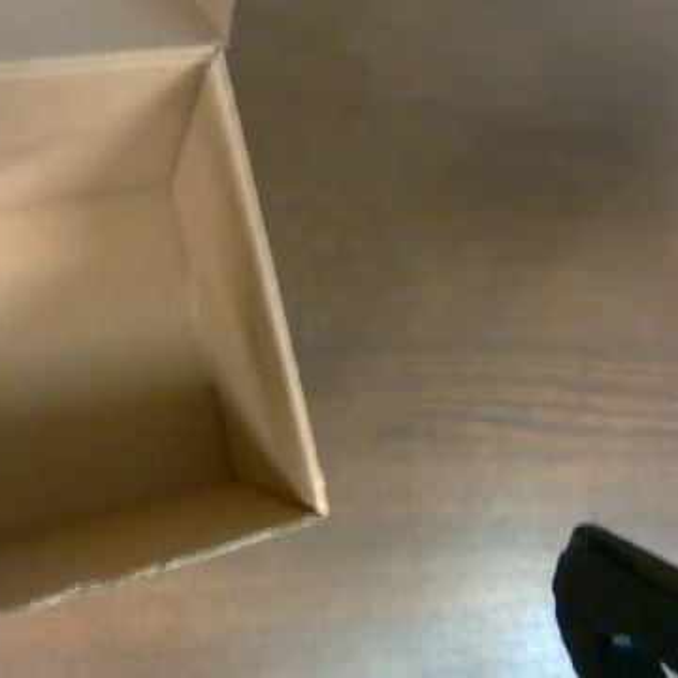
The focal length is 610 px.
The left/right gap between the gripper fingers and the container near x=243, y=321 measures 0.9 centimetres left.
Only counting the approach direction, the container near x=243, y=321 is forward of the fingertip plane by 11.1 centimetres.
